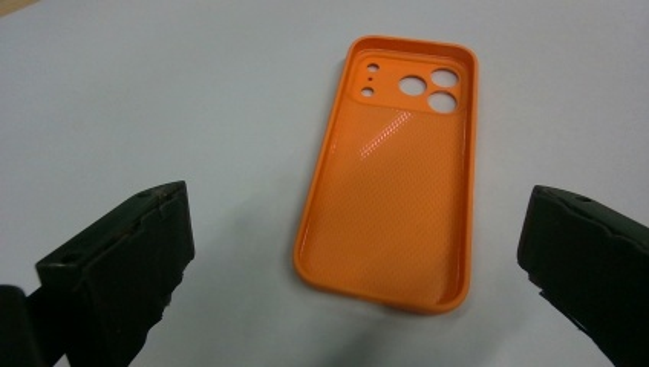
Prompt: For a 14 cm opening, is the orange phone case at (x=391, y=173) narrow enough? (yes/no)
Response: yes

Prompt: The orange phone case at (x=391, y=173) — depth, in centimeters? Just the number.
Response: 17.1

